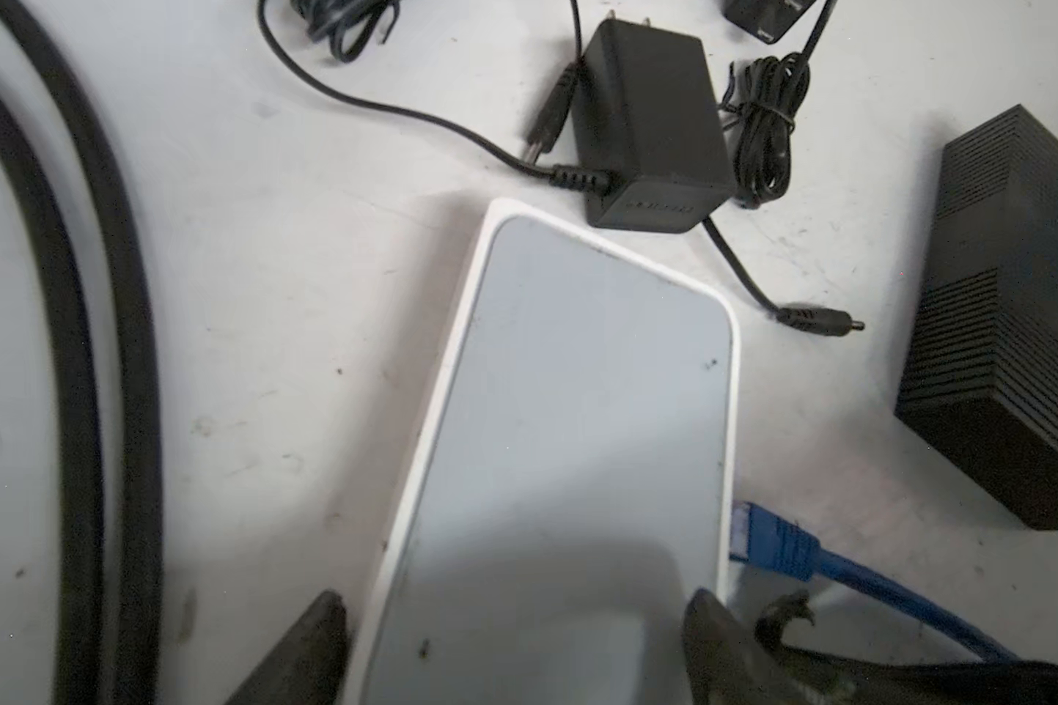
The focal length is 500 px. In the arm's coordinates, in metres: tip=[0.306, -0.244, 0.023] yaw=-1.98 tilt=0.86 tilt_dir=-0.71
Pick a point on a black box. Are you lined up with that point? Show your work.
Black box: pixel (1023, 328)
Spot straight below the gripper: (509, 617)
Offset right in the image ≈ 0.168 m
Offset up in the image ≈ 0.070 m
Image right, in the arm's axes = (cos(yaw), sin(yaw)) = (cos(-1.98), sin(-1.98)) = (-0.398, -0.917)
Image up, in the arm's axes = (-sin(yaw), cos(yaw)) = (0.917, -0.398)
Move = offset right × image right + offset up × image up = 0.168 × (-0.398, -0.917) + 0.070 × (0.917, -0.398) = (-0.003, -0.182) m
Goal = tip + move = (0.306, -0.244) + (-0.003, -0.182) = (0.303, -0.426) m
Length of the move = √((-0.003)² + (-0.182)²) = 0.182 m
Lined up (within 0.02 m)? 0.182 ≥ 0.02, so no
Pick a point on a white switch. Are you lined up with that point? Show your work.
White switch: pixel (573, 398)
Spot straight below the gripper: (509, 617)
Offset right in the image ≈ 0.011 m
Offset up in the image ≈ 0.038 m
Image right, in the arm's axes = (cos(yaw), sin(yaw)) = (cos(-1.98), sin(-1.98)) = (-0.398, -0.917)
Image up, in the arm's axes = (-sin(yaw), cos(yaw)) = (0.917, -0.398)
Move = offset right × image right + offset up × image up = 0.011 × (-0.398, -0.917) + 0.038 × (0.917, -0.398) = (0.030, -0.025) m
Goal = tip + move = (0.306, -0.244) + (0.030, -0.025) = (0.336, -0.269) m
Length of the move = √(0.030² + (-0.025)²) = 0.039 m
Lined up (within 0.02 m)? 0.039 ≥ 0.02, so no
